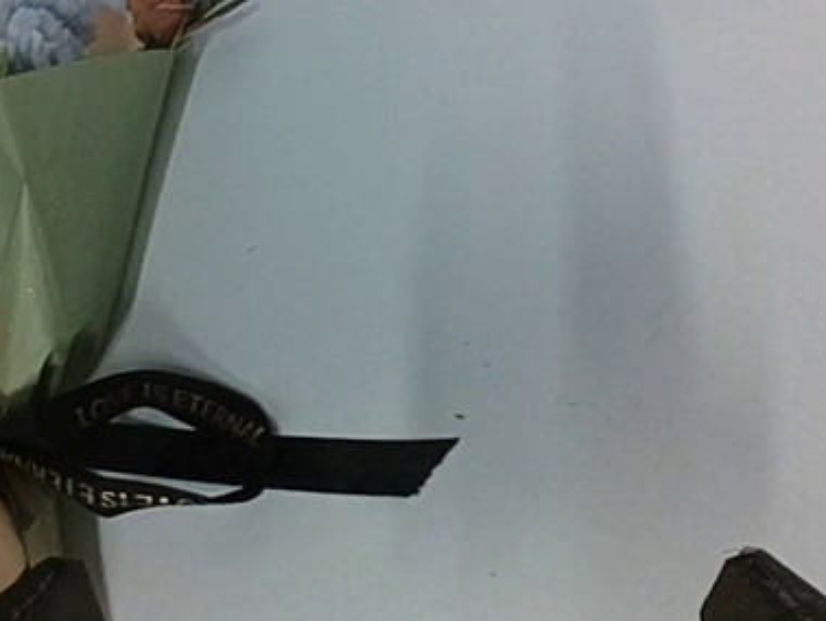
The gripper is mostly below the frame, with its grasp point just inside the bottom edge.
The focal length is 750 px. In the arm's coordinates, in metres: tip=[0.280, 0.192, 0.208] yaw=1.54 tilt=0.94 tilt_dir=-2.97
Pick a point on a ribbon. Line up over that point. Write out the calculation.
Ribbon: pixel (156, 436)
Where the gripper would land: (549, 574)
Error right in the picture ~ -0.178 m
Error up in the picture ~ 0.064 m
Picture right, in the arm's axes = (cos(yaw), sin(yaw)) = (cos(1.54), sin(1.54)) = (0.031, 1.000)
Picture up, in the arm's axes = (-sin(yaw), cos(yaw)) = (-1.000, 0.031)
Move = error right * picture right + error up * picture up = -0.178 * (0.031, 1.000) + 0.064 * (-1.000, 0.031) = (-0.070, -0.176) m
Goal = tip + move = (0.280, 0.192) + (-0.070, -0.176) = (0.210, 0.016) m
Length of the move = sqrt((-0.070)**2 + (-0.176)**2) = 0.189 m
Already lined up (within 0.02 m)? 0.189 >= 0.02, so no
